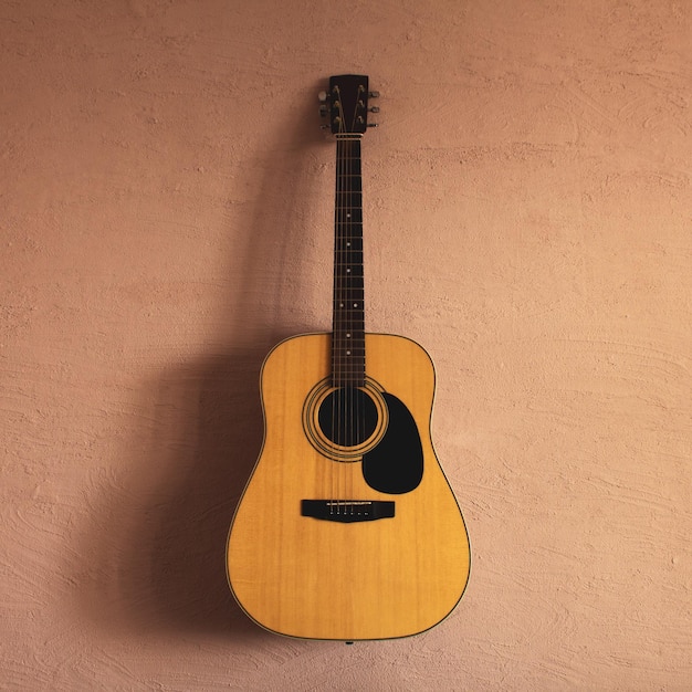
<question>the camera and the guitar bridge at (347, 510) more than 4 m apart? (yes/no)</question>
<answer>no</answer>
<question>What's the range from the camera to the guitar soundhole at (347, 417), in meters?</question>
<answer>1.677 m</answer>
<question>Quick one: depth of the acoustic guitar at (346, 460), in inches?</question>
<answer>65.4 in</answer>
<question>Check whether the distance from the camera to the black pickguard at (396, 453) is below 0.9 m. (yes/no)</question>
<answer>no</answer>
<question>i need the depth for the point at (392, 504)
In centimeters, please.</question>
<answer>164.7 cm</answer>
